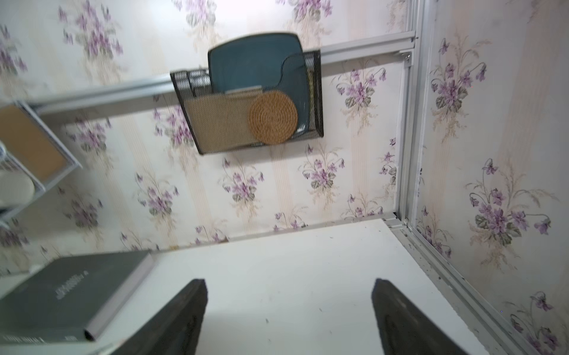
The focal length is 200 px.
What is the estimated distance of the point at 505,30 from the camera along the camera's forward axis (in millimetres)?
289

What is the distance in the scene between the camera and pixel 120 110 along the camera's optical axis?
18.57 inches

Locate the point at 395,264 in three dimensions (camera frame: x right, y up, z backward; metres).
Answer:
(0.216, -0.164, -0.396)

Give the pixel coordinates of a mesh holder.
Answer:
[255,101]

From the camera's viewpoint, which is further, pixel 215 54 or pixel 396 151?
pixel 396 151

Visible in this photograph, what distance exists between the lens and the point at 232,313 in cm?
35.9

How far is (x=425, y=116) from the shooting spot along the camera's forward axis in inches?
18.37

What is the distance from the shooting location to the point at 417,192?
1.745 ft

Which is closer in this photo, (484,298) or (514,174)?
(514,174)

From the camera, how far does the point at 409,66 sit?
1.491 ft

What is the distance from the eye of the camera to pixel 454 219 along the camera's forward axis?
0.426 metres

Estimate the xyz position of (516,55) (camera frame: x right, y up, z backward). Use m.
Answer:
(0.324, 0.159, -0.279)

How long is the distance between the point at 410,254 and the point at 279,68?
44.6cm

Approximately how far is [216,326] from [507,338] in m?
0.445

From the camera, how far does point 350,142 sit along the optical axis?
0.525 metres

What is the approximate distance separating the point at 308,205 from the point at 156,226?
44.3 centimetres

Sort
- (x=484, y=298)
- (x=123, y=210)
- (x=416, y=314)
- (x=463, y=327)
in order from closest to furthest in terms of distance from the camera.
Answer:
(x=416, y=314) → (x=463, y=327) → (x=484, y=298) → (x=123, y=210)

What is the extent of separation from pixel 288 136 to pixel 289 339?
0.331 metres
